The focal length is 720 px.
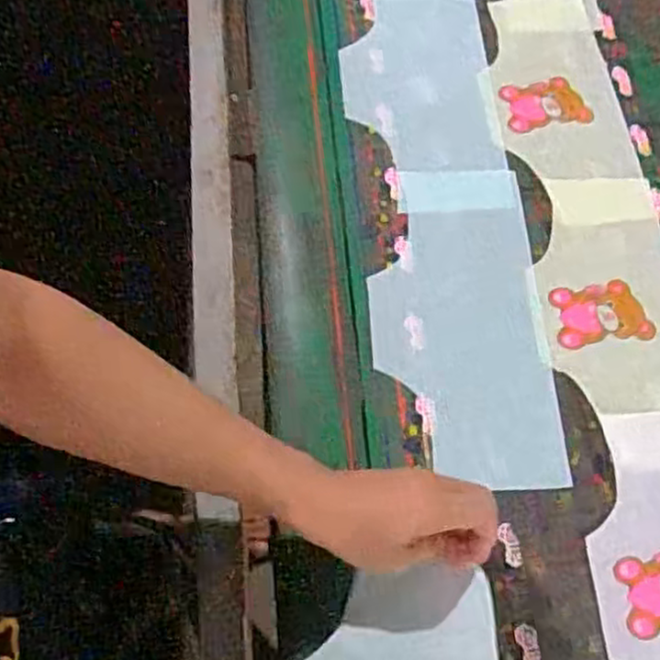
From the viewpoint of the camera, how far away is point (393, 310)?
25.53 inches

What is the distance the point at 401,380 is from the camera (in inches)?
24.48

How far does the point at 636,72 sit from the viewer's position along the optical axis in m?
0.77

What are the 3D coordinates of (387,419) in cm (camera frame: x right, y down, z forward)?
(4.9, 7.6, 60.3)

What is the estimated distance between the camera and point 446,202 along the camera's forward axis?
0.69 meters

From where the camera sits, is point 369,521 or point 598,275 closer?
point 369,521

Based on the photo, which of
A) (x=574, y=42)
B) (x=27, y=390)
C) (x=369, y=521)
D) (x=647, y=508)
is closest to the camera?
(x=27, y=390)

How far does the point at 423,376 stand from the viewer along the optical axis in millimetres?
622

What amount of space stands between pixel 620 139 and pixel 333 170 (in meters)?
0.29

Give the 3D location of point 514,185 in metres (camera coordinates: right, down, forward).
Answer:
(0.180, -0.140, 0.707)

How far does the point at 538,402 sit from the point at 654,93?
14.71 inches

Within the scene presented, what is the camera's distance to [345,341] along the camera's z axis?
64.7 centimetres

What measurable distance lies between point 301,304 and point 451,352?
0.14 m

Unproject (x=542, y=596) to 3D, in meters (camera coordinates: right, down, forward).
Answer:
(0.164, 0.206, 0.547)

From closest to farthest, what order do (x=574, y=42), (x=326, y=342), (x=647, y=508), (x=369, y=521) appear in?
(x=369, y=521) < (x=647, y=508) < (x=326, y=342) < (x=574, y=42)

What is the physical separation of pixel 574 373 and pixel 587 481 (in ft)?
0.31

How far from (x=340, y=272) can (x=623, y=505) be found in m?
0.31

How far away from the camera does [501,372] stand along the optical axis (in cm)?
62.2

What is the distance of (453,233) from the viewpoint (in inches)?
26.70

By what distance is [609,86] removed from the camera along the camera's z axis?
29.57 inches

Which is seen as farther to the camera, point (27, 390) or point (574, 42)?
point (574, 42)

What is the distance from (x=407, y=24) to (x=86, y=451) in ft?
1.85
